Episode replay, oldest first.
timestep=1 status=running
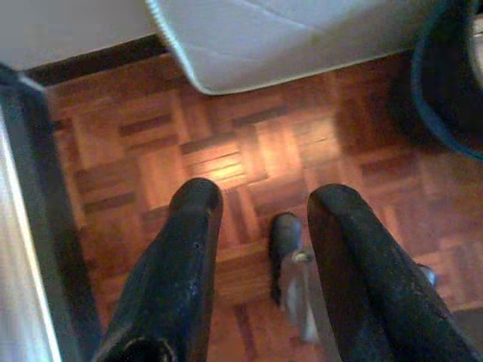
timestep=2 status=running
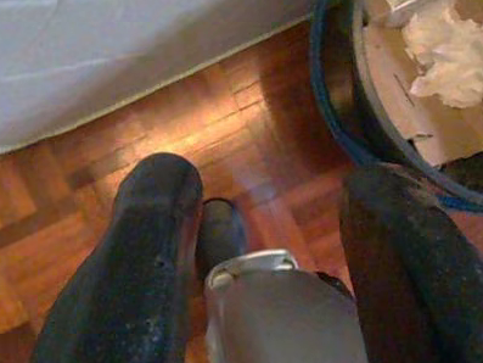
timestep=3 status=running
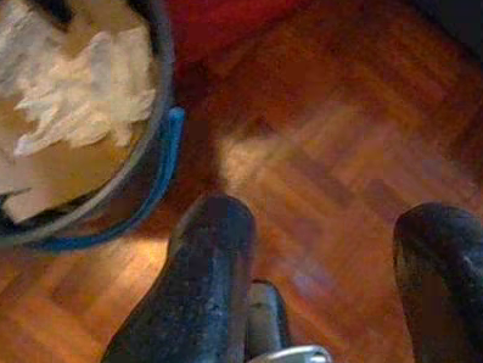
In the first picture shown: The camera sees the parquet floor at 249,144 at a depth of 25 inches.
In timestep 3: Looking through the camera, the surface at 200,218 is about 3 inches away.
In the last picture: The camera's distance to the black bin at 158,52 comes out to 13 inches.
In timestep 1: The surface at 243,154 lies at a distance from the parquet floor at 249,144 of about 1 inch.
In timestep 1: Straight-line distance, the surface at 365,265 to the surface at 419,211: 26 inches.
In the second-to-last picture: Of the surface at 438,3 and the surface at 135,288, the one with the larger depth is the surface at 438,3.
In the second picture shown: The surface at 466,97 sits 19 inches from the camera.
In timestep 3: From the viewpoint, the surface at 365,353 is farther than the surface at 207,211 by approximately 20 inches.
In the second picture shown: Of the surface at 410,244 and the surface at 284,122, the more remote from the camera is the surface at 284,122.
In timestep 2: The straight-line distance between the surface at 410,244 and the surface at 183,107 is 22 inches.
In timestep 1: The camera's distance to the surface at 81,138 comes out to 26 inches.
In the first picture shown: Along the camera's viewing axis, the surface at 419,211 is 25 inches out.
